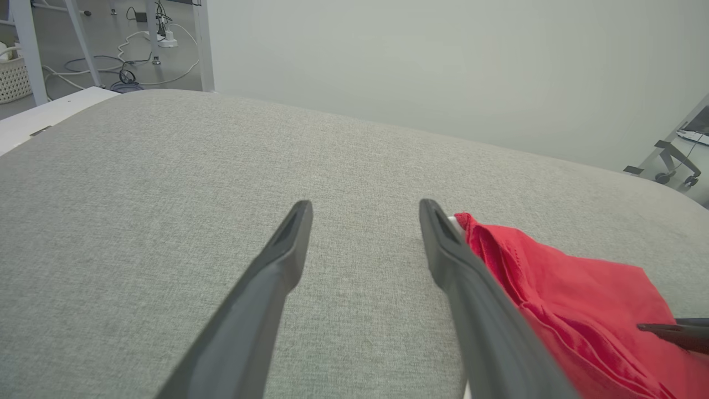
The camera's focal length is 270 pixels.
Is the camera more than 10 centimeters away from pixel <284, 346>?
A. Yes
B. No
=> A.
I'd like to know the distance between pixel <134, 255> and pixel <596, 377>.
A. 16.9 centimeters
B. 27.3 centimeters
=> B.
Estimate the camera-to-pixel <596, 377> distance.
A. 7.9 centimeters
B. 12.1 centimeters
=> B.
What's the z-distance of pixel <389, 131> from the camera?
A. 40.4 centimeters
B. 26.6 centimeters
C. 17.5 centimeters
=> A.
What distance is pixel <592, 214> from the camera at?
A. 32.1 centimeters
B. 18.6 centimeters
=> A.
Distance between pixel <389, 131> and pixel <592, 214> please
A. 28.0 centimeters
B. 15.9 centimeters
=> A.
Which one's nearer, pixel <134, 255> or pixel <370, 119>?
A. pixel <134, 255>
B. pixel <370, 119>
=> A.
